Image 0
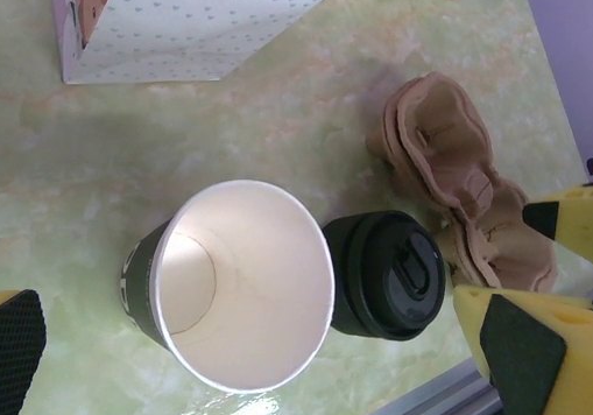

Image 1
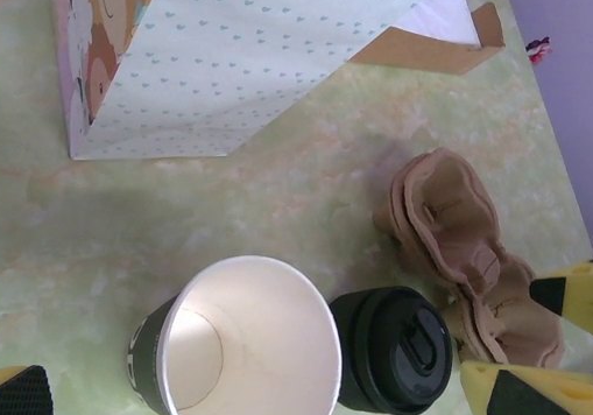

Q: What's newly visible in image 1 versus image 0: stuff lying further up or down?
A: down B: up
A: B: up
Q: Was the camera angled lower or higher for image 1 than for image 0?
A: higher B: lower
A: A: higher
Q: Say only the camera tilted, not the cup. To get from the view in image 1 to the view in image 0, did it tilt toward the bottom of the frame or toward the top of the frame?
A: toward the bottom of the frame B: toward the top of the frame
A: A: toward the bottom of the frame
